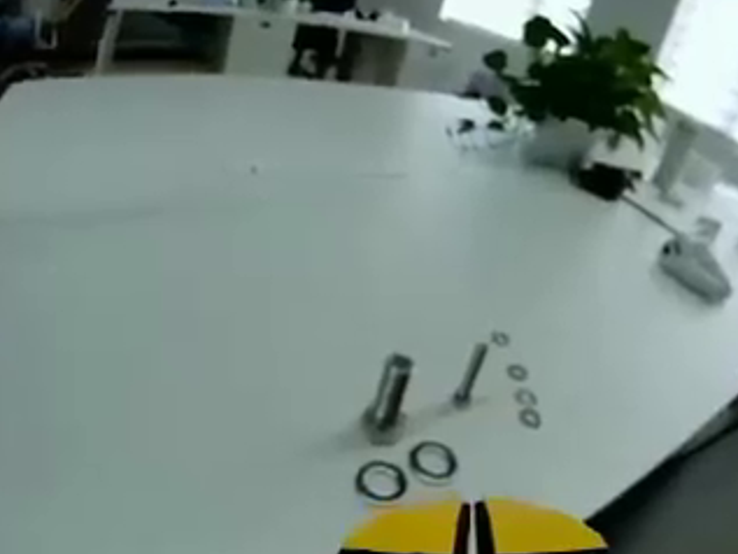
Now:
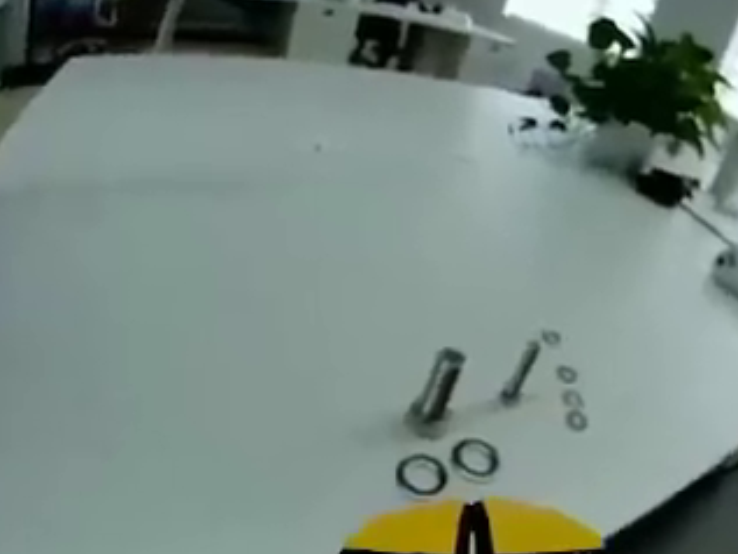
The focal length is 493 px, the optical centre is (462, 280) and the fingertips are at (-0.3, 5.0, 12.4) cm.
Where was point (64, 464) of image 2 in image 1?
[28, 496]
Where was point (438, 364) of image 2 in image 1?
[387, 370]
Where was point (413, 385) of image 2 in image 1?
[363, 393]
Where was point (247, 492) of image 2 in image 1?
[207, 512]
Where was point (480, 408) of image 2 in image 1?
[433, 411]
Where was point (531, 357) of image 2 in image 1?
[480, 358]
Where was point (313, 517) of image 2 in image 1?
[274, 533]
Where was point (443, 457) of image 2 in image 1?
[401, 462]
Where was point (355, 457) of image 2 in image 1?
[310, 471]
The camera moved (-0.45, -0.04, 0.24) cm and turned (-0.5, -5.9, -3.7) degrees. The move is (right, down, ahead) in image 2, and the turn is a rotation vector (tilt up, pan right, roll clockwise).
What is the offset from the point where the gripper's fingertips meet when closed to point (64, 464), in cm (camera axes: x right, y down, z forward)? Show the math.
In image 1: (28, 496)
Lens distortion: too large to triangulate
Estimated depth ≈ 21.3 cm
Right of the camera ≈ -24.6 cm
Down from the camera ≈ 11.4 cm
Offset = (right, down, depth) − fingertips = (-24.6, 11.4, 21.3) − (-0.3, 5.0, 12.4) = (-24.3, 6.4, 8.9) cm
Between the fingers? no
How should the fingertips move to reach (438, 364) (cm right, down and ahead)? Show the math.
In image 1: (387, 370)
Lens distortion: small
With the camera's turn undone = (387, 370) rotated by (0.5, 5.9, 3.7) degrees = (433, 361)
Parallax in x = 433 − 438 = -5 px, too small to triangulate
Estimated depth ≈ 31.5 cm
Right of the camera = (x − centre x) × depth / focal length = (438 − 462) × 31.5 / 493 = -1.5 cm
Down from the camera = (y − centre y) × depth / focal length = (364 − 280) × 31.5 / 493 = 5.4 cm
Offset = (right, down, depth) − fingertips = (-1.5, 5.4, 31.5) − (-0.3, 5.0, 12.4) = (-1.2, 0.4, 19.1) cm
Between the fingers? no
